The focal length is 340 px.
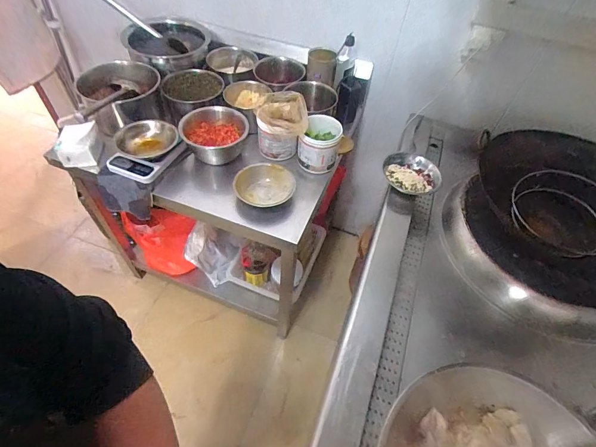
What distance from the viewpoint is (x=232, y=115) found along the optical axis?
105.0 centimetres

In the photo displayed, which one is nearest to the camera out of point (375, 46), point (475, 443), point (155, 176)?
point (475, 443)

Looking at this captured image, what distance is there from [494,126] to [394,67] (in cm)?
40.1

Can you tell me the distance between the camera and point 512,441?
0.601 meters

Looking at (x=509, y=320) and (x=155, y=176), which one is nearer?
(x=509, y=320)

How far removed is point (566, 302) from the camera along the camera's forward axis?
2.642 ft

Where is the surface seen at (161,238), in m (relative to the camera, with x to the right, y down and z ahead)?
(-0.591, 0.066, 1.480)

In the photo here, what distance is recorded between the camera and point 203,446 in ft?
3.988

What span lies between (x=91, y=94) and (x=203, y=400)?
1152mm

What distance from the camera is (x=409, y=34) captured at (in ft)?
3.609

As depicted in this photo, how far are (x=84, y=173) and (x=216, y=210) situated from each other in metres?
0.413

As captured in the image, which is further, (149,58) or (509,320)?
(149,58)

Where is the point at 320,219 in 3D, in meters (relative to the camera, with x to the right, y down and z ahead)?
(0.116, -0.023, 1.724)

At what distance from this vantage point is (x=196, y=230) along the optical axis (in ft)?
4.152

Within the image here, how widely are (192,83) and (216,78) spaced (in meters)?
0.088

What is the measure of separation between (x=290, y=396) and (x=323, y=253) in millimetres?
672

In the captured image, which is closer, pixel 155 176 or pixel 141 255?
pixel 155 176

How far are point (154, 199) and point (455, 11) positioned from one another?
1.055 meters

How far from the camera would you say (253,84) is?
110.9 cm

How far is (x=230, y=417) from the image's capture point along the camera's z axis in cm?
130.4

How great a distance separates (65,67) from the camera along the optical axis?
1.508 meters

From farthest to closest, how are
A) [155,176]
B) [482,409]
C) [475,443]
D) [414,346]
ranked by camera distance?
[155,176] > [414,346] > [482,409] > [475,443]

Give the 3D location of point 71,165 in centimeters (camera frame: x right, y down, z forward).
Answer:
(-64.1, -16.4, 96.9)
